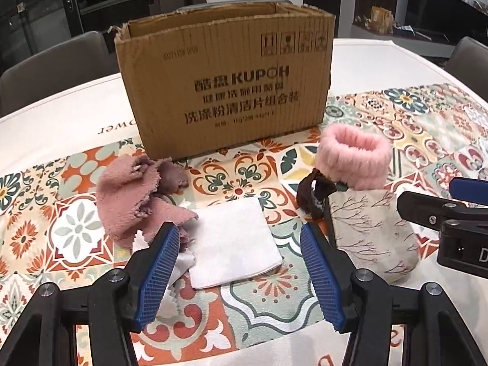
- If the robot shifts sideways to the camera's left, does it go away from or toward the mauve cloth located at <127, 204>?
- Toward.
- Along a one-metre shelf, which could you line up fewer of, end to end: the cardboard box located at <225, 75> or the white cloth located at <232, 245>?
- The cardboard box.
